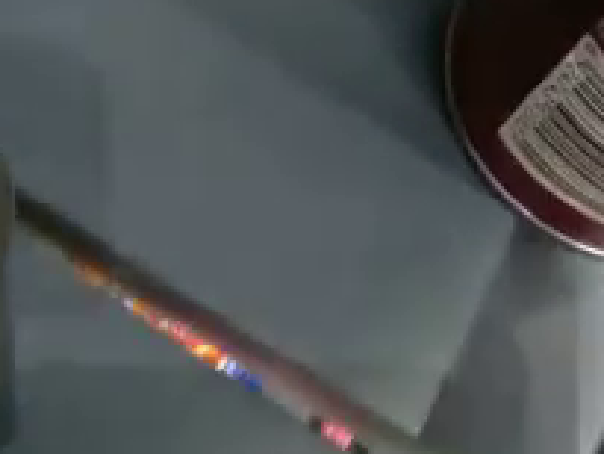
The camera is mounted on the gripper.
- the spot at (555, 222) z-depth: 162 mm
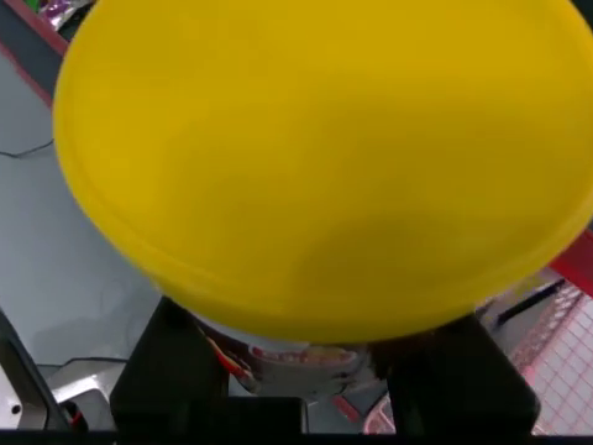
- the spot at (36, 236) z-depth: 1281 mm
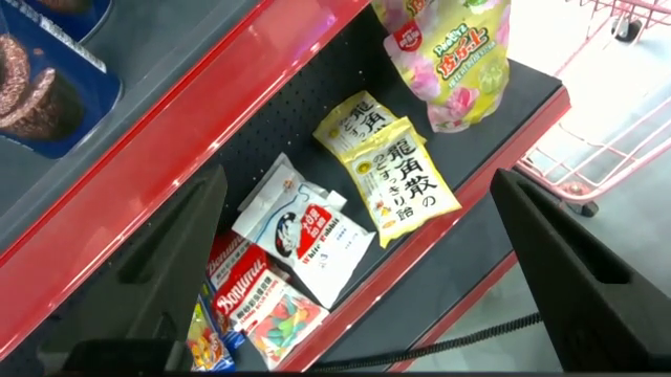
- the spot at (324, 231) z-depth: 550 mm
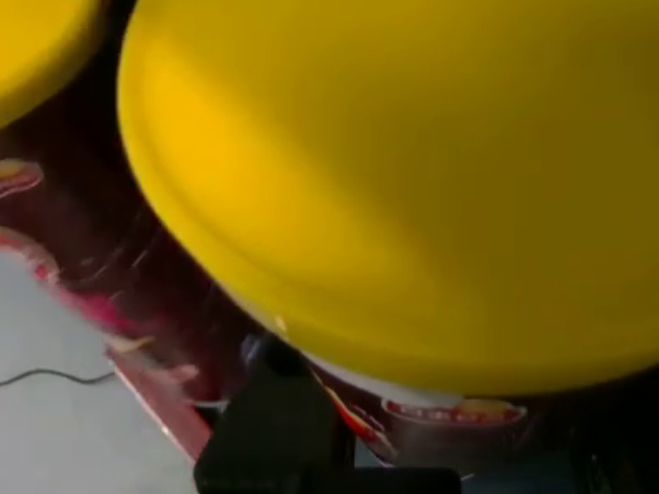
- the spot at (47, 343) z-depth: 1397 mm
